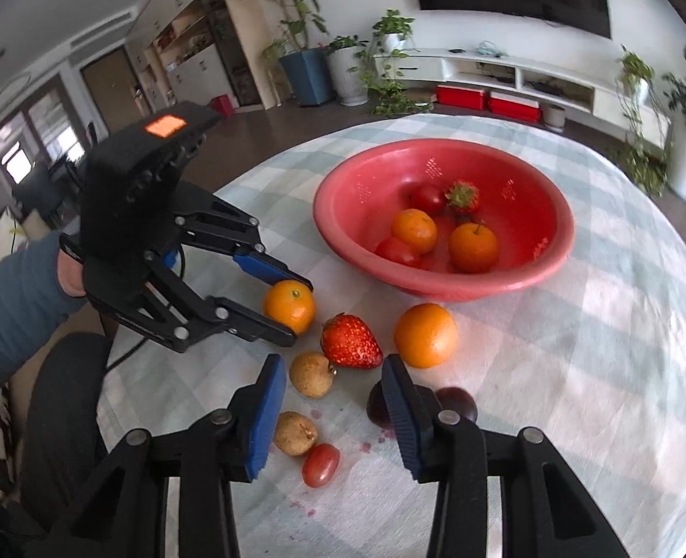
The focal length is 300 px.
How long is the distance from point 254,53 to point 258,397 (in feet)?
10.579

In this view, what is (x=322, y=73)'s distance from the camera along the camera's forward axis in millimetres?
2011

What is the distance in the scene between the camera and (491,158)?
234 mm

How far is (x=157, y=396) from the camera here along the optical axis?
0.621ft

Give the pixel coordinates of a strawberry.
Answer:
[350,342]

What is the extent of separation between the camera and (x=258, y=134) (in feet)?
6.926

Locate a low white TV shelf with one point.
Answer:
(546, 85)

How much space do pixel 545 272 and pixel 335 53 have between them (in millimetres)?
2295

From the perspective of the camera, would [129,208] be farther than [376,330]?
No

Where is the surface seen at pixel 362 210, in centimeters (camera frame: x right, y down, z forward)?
(1.7, -6.0, 25.4)

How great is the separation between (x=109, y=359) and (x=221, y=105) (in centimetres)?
354.1

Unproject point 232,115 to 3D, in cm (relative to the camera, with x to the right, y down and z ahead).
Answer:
(-130.0, -197.6, 294.8)

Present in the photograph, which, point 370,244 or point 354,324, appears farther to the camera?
point 370,244

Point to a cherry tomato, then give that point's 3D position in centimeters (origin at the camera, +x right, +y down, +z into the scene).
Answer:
[321, 465], at (-1.1, 9.9, 13.4)

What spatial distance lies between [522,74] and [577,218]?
1.914m

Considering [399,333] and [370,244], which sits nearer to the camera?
[399,333]

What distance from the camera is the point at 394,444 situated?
0.482 feet

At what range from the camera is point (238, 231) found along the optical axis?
0.669ft

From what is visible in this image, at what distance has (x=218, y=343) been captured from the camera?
0.217 metres

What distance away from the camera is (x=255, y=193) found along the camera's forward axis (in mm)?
362

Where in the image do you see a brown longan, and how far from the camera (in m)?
[310, 374], 0.164 m
